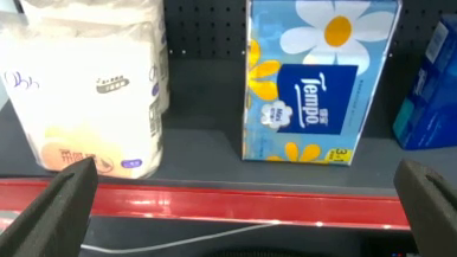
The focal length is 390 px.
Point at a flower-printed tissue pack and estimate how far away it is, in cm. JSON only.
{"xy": [322, 13], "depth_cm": 34.9}
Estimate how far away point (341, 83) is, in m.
0.395
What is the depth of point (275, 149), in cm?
46.6
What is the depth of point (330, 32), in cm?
36.0
